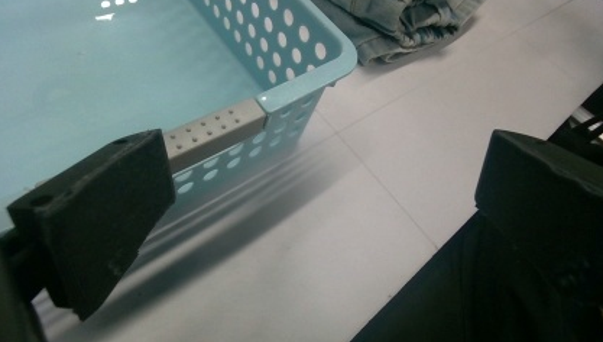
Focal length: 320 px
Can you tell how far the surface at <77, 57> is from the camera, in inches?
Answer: 8.3
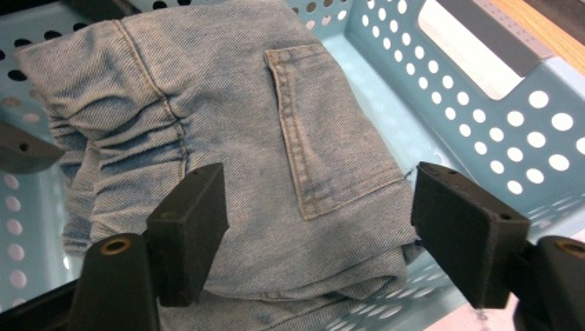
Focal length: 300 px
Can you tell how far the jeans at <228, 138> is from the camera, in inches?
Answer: 6.2
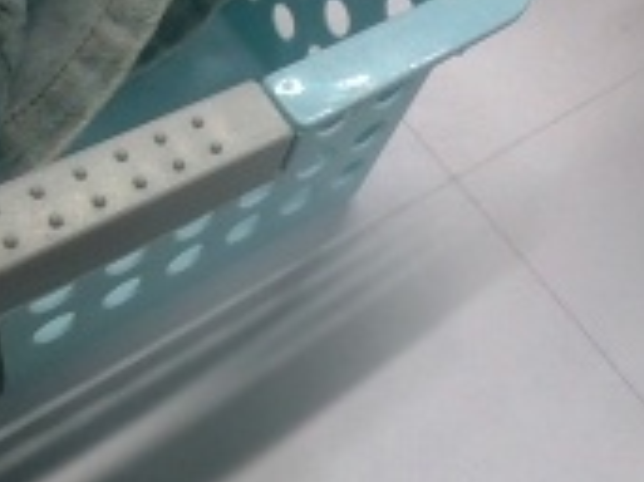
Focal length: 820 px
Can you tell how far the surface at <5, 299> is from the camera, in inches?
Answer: 4.1
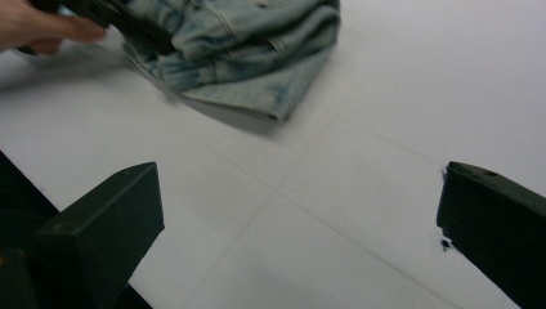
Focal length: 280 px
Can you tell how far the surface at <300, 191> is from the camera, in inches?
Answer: 8.4
